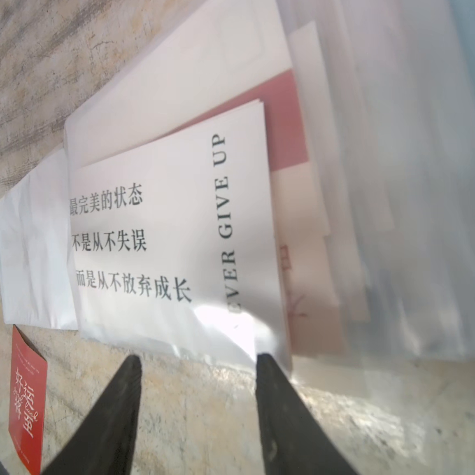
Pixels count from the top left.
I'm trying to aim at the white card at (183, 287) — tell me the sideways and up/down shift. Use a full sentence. The in-plane displacement between the gripper axis and the white card at (183, 287) amounts to 0.7 cm left and 0.7 cm up.
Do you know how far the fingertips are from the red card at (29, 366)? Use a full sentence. The separation between the fingertips and the red card at (29, 366) measures 30.5 cm.
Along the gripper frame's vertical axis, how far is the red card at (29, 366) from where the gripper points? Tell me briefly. It's 19.0 cm down.
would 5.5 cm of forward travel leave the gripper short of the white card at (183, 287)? no
